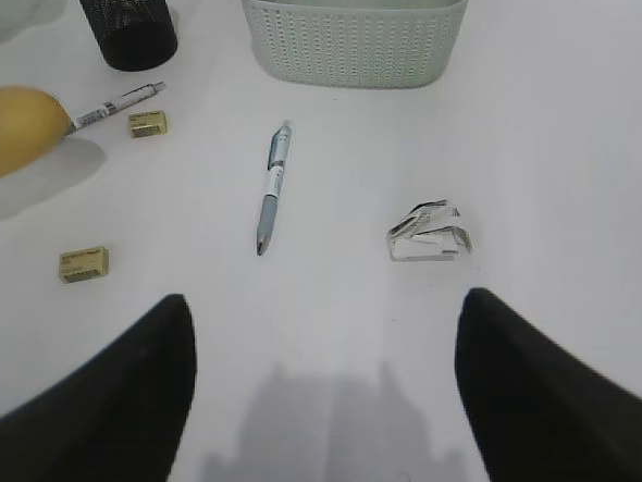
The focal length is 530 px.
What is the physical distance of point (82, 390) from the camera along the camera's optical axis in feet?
0.27

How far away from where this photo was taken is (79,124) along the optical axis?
49.0cm

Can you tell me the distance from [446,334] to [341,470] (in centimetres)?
10.9

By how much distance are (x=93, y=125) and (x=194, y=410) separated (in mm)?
292

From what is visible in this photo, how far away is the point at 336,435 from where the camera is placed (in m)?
0.33

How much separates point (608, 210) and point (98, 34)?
0.48 m

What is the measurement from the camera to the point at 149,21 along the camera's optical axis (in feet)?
1.68

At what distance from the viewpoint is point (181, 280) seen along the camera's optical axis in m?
0.39

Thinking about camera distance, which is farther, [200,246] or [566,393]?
[200,246]

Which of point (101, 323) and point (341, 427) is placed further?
point (101, 323)

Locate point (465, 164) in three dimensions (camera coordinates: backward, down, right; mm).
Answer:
(-446, -64, 122)

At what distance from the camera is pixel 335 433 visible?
326 millimetres

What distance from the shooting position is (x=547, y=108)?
482 mm

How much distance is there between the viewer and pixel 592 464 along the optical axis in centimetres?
6.6

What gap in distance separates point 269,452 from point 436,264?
6.73 inches

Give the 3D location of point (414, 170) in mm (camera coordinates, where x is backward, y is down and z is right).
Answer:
(-445, -60, 78)

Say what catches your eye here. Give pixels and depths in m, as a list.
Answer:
- crumpled waste paper [431,232]: 0.402 m
- grey-blue pen [271,188]: 0.429 m

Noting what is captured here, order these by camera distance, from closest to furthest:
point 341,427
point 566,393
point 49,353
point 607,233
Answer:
point 566,393 < point 341,427 < point 49,353 < point 607,233
